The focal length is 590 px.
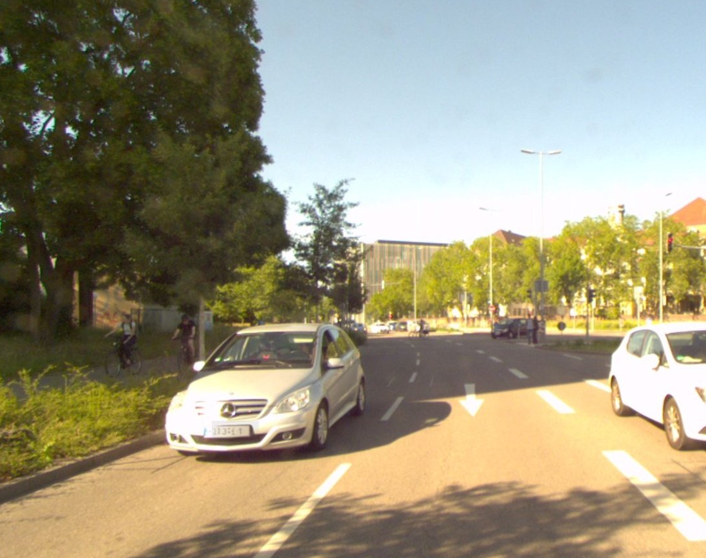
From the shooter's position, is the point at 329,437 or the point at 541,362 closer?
the point at 329,437

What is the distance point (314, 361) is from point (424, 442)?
6.91 ft

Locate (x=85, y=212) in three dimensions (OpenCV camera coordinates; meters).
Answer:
(-8.12, -2.02, 21.67)

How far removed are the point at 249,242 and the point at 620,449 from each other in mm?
8312

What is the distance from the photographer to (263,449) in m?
6.87

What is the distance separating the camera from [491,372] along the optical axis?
58.5 ft

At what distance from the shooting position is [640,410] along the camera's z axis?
7.03m

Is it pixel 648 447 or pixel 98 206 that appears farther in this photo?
pixel 98 206

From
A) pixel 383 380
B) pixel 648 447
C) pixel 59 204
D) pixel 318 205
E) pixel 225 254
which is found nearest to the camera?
pixel 648 447

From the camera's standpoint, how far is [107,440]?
8.50 metres

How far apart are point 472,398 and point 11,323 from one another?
27.5m

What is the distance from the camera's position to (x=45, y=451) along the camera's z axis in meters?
7.71

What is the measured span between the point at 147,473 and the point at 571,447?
17.1ft

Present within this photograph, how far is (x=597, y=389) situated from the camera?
12.6 m

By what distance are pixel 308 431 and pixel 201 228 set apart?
6.56 m

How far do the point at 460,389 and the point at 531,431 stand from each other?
572 cm

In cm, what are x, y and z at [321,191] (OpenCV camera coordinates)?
(-90, -340, 2479)

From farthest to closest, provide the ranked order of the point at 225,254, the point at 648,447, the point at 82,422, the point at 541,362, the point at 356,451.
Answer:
the point at 541,362 → the point at 225,254 → the point at 82,422 → the point at 356,451 → the point at 648,447

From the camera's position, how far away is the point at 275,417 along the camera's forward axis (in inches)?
277

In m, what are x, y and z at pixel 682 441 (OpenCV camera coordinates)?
(3.51, 1.71, 5.62)

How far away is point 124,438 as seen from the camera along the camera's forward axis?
8.87 metres

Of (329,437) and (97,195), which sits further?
(97,195)

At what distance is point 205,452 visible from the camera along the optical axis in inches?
270
